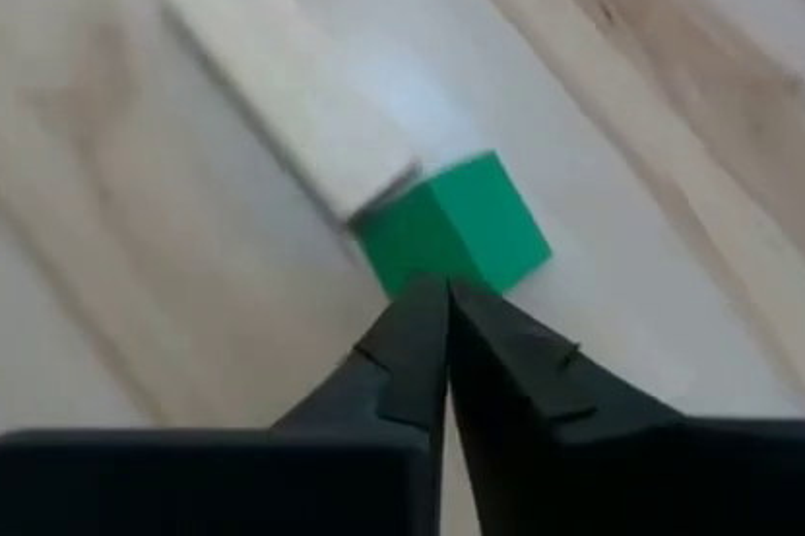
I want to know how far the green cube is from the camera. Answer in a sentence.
Relative to the camera, the green cube sits at a depth of 142 mm.
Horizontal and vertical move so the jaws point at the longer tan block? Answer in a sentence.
The sideways and vertical offset from the gripper's axis to the longer tan block is 37 mm left and 28 mm up.
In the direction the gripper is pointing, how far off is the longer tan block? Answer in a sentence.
The fingertips would come level with the longer tan block after a forward move of 66 mm.
